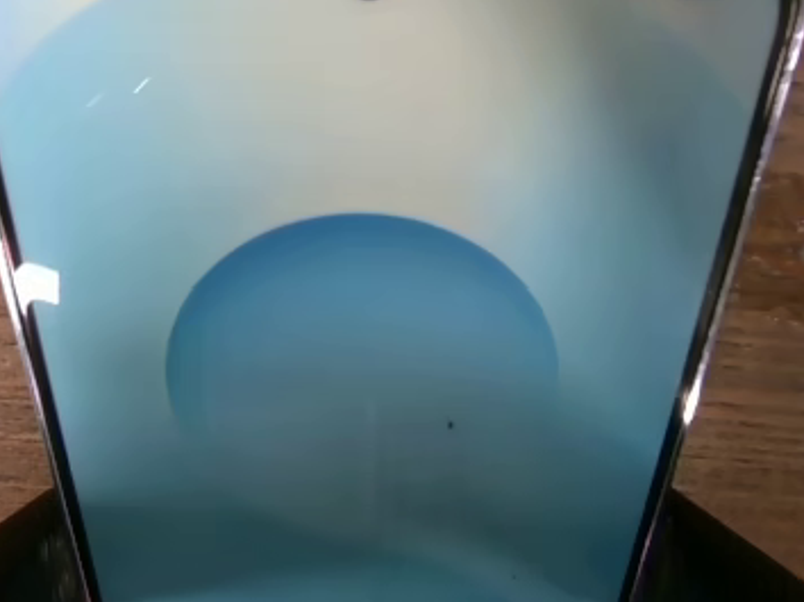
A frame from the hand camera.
> In gripper coordinates, how is the phone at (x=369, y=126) offset from the fingertips? (in inches) No need to be exact.
Right by 0 in, up by 2 in and back by 0 in.
